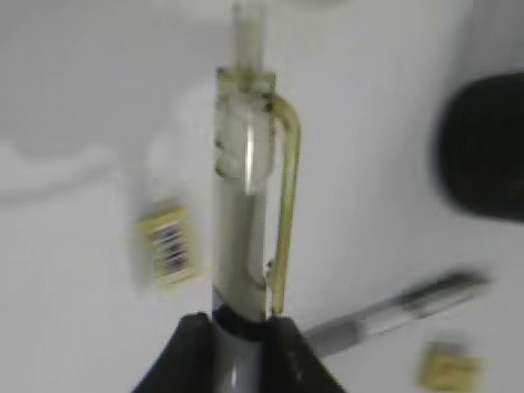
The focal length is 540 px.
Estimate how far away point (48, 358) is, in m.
0.24
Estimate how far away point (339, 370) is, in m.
0.29
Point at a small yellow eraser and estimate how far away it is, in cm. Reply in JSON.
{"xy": [452, 372], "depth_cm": 30.9}
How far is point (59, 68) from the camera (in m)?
0.23
